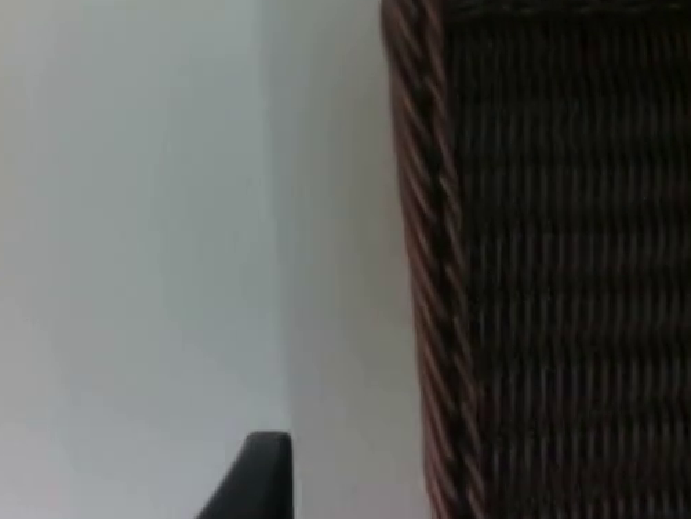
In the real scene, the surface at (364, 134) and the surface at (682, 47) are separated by 5.0 in, point to point.
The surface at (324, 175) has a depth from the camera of 11.8 in.
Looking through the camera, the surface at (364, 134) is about 12.0 in away.
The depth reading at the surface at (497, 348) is 11.6 in.
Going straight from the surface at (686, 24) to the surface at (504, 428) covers 6.7 in.
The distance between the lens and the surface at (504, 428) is 11.5 in.
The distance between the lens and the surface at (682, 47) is 12.9 in.
